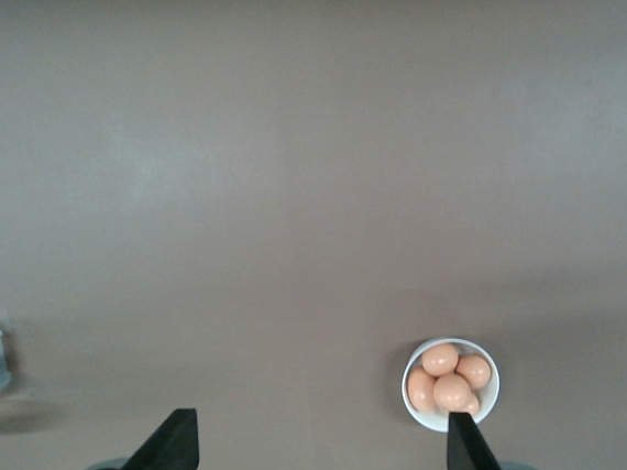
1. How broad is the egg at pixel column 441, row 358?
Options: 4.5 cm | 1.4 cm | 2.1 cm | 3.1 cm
4.5 cm
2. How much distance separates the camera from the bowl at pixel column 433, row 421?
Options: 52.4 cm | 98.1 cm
52.4 cm
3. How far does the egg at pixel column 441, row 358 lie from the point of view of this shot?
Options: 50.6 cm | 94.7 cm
50.6 cm
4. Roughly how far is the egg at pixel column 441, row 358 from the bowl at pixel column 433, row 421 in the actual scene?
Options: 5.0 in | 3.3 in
3.3 in
